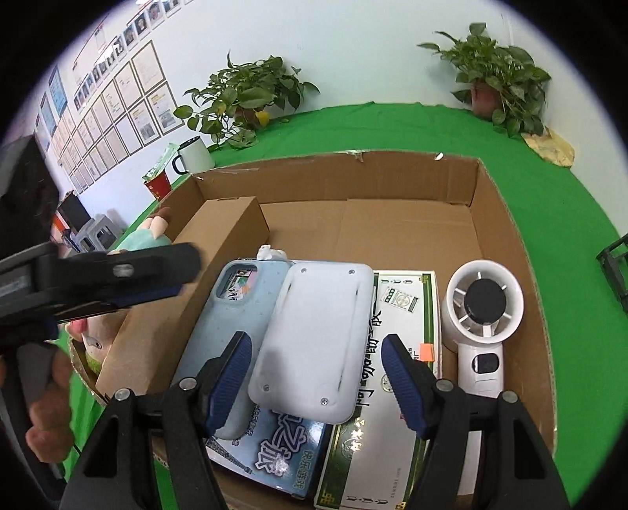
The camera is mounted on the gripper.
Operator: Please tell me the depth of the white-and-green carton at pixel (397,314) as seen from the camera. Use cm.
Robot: Its depth is about 15.9 cm.
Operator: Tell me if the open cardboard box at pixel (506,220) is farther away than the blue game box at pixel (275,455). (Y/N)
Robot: Y.
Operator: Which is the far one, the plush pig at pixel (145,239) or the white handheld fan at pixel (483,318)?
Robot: The plush pig sits farther back.
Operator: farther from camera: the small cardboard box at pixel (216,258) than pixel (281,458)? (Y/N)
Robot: Y.
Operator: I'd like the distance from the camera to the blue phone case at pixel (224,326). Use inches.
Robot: 6.9 in or so.
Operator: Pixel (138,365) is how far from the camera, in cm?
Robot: About 14.6 cm from the camera.
